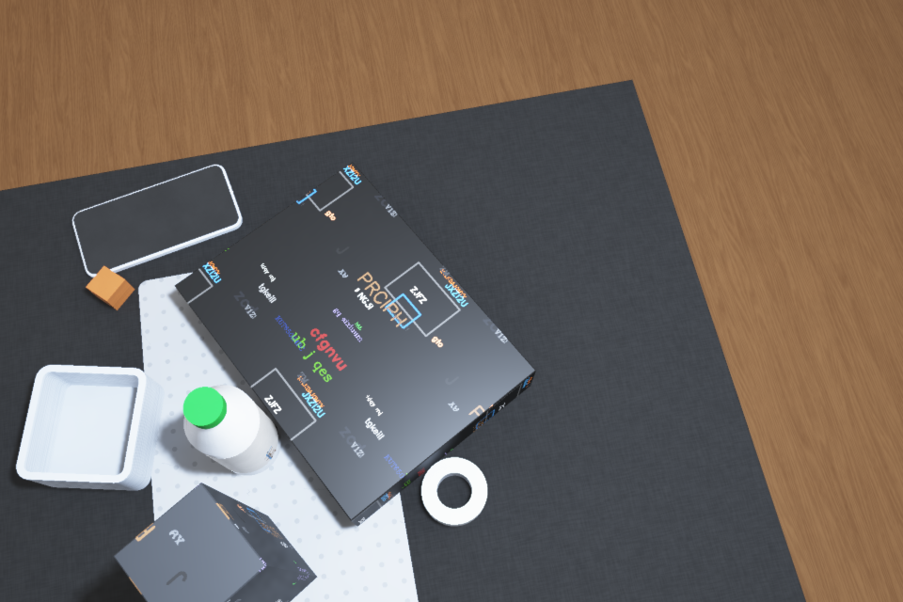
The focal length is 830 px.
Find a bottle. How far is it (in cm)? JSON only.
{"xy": [230, 429], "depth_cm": 64.5}
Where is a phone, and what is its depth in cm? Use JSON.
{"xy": [156, 220], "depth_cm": 84.2}
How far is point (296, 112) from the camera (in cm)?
196.7
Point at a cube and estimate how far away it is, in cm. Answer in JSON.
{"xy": [110, 288], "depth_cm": 79.7}
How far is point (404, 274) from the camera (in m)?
0.770
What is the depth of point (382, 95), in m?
1.984
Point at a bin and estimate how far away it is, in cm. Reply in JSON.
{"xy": [91, 428], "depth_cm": 77.2}
